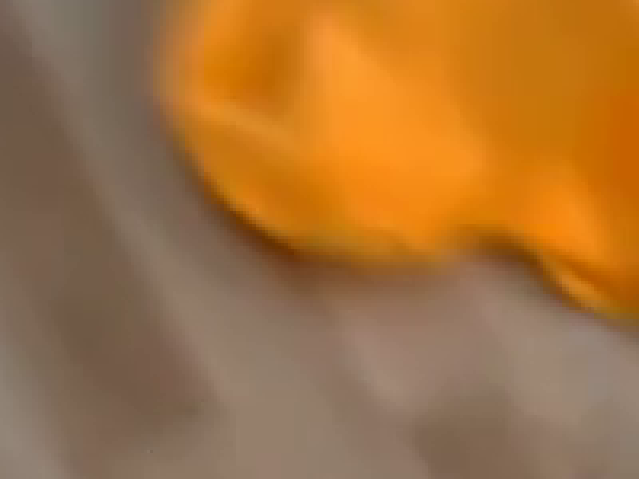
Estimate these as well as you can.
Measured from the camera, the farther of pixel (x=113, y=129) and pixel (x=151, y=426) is pixel (x=113, y=129).
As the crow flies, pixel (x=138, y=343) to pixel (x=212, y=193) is 5.4 cm.
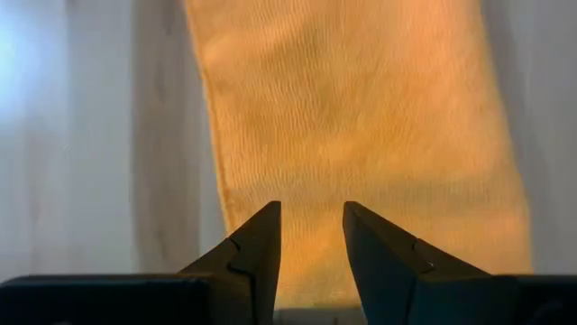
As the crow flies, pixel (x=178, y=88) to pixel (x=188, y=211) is 7.1 cm.
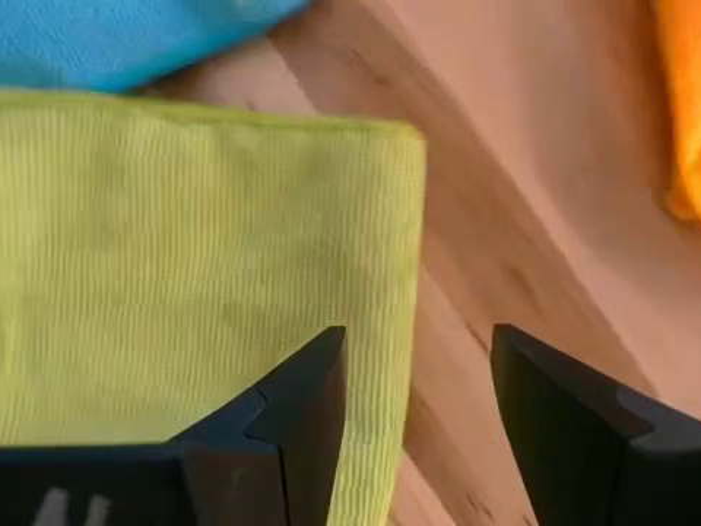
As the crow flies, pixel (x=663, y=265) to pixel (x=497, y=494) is 10.4 cm.
